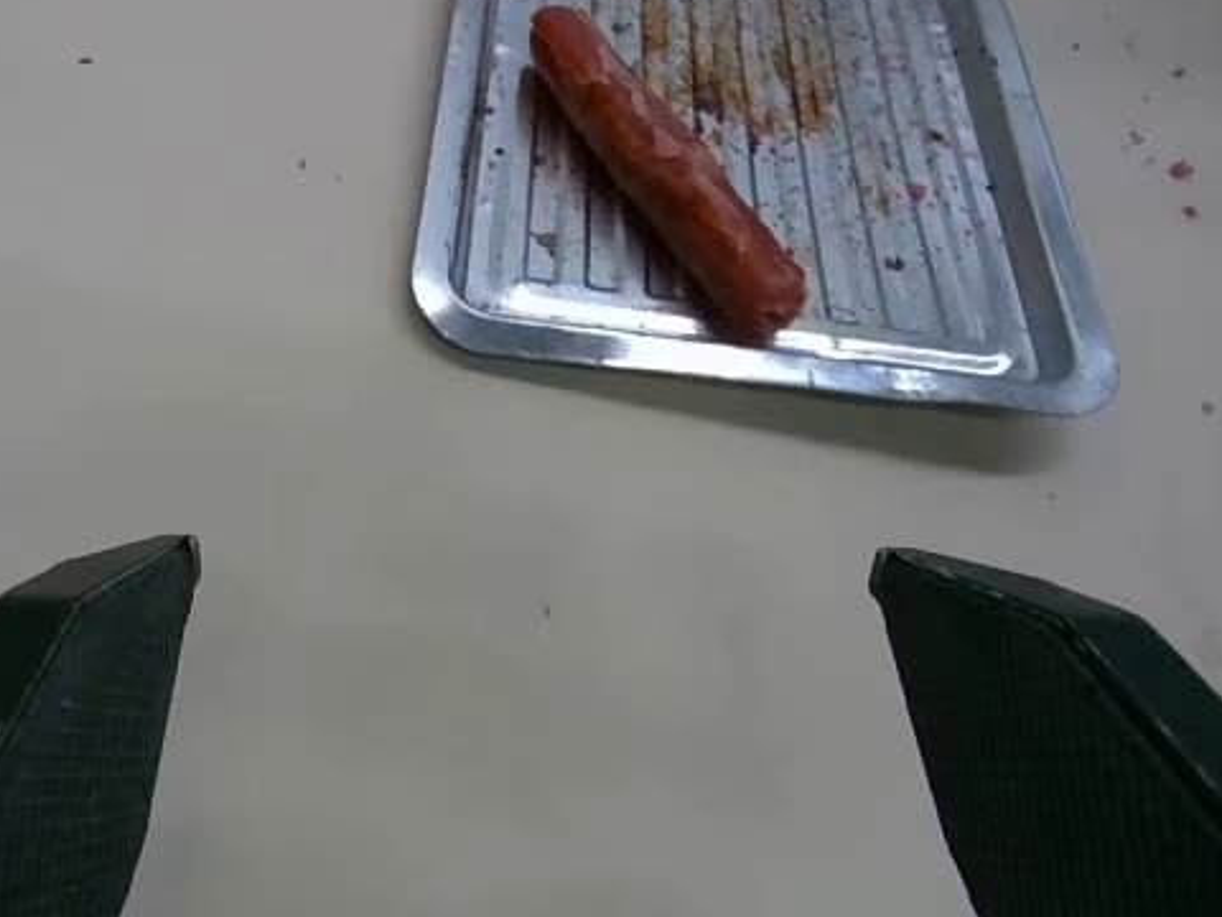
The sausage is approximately 17mm in width.
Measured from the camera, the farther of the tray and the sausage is the tray.
